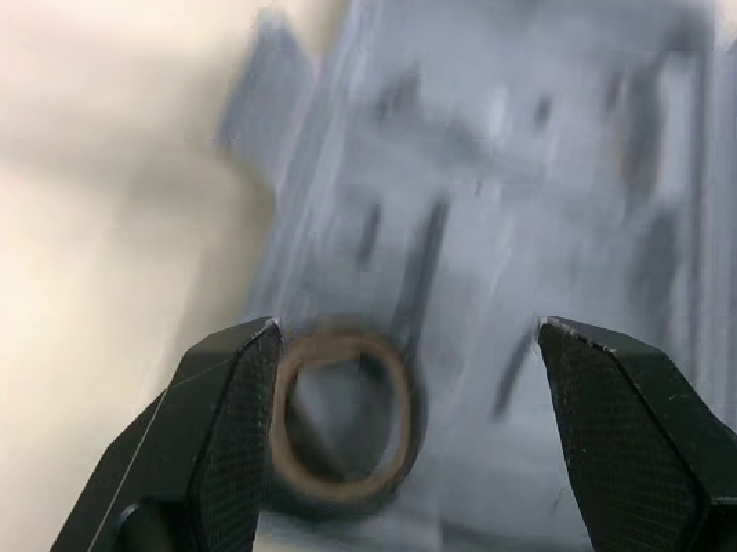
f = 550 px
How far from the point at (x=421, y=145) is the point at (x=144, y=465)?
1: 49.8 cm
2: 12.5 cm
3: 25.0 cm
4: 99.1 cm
2
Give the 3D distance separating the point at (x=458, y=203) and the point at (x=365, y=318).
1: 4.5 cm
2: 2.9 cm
1
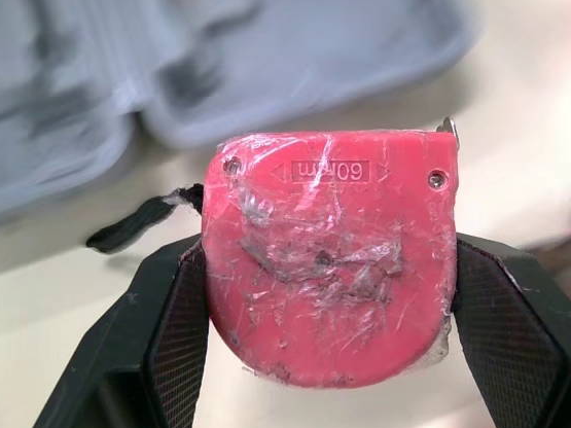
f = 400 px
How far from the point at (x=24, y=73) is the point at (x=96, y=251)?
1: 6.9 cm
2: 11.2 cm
1
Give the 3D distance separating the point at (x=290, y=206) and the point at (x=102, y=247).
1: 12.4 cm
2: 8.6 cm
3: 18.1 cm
2
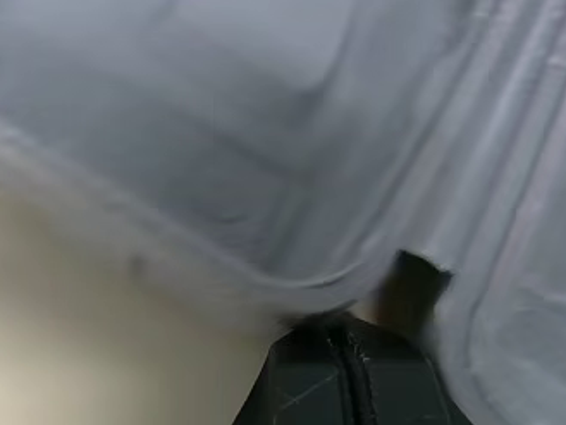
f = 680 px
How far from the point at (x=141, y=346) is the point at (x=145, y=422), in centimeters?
1.0 cm
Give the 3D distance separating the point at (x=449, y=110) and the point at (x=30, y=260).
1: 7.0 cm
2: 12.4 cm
1
